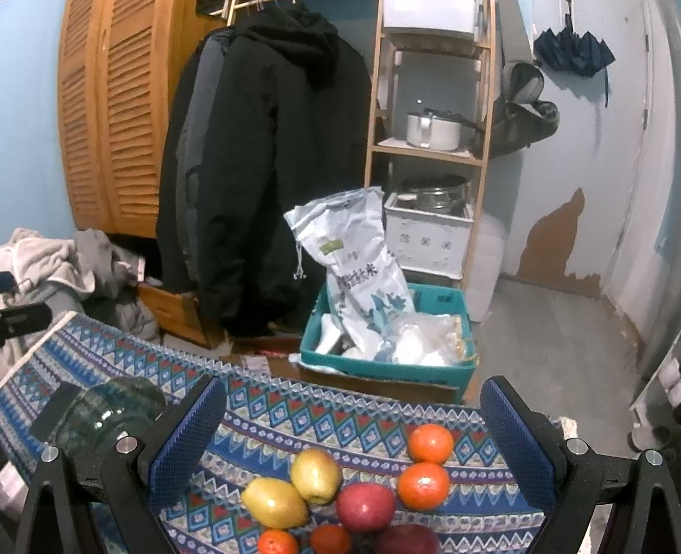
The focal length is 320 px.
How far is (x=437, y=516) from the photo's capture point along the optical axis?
1.025 feet

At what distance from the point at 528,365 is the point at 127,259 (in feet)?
5.183

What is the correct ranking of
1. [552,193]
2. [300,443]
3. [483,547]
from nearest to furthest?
[483,547] → [300,443] → [552,193]

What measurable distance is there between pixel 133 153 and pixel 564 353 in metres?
1.740

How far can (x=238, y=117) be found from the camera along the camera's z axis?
58.3cm

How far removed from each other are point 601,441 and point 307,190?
118.6cm

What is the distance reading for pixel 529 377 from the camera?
3.157 feet

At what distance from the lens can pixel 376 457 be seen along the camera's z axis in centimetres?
39.8

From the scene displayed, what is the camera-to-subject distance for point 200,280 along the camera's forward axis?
708 millimetres

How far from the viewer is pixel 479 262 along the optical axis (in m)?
1.102

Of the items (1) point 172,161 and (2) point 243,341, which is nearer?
(1) point 172,161

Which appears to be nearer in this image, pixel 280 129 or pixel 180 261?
pixel 280 129

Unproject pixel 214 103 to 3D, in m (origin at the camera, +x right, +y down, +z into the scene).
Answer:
(-0.278, -0.381, 0.580)

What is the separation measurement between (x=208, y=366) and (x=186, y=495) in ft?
0.825

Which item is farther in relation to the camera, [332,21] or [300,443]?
[332,21]

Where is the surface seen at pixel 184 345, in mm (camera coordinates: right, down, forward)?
(-596, 252, 1078)

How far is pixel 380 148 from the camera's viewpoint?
0.742 m

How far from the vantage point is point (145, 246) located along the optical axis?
1101 mm

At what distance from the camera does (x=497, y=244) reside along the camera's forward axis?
105.2 centimetres

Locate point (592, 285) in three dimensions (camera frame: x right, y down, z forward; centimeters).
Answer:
(143.7, 3.3, 139.2)

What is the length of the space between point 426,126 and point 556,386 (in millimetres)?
986

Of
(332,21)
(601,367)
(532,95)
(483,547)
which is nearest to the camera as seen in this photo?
(483,547)

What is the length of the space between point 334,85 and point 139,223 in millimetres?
738
